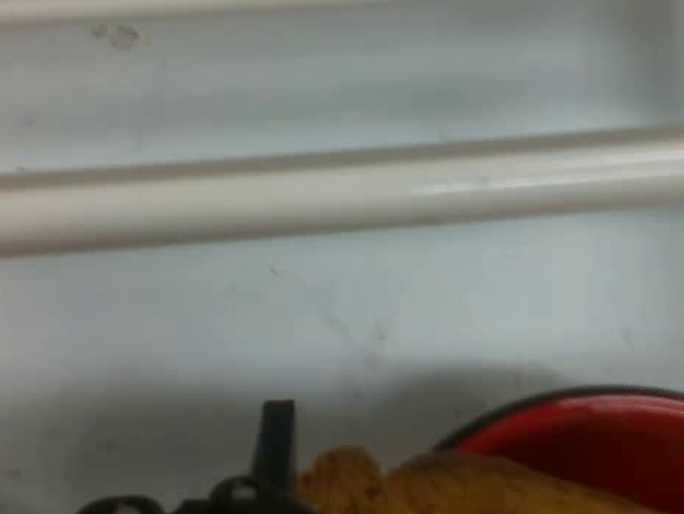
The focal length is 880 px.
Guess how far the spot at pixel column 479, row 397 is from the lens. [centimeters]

33.5 cm

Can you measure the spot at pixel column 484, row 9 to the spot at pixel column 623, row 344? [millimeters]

143 mm

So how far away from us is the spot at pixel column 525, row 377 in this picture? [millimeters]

337 mm

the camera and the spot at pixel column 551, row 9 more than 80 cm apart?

No

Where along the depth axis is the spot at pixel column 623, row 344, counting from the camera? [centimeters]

34.2 cm

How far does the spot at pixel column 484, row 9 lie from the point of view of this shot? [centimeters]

35.7 cm

